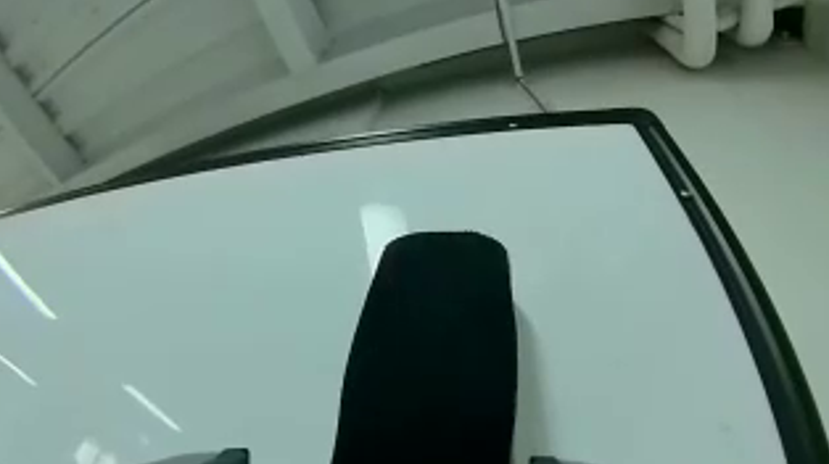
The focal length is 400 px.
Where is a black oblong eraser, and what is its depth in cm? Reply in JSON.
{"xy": [431, 362], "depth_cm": 12.7}
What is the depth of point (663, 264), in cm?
16.8
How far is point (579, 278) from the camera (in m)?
0.176
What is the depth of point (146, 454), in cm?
13.8
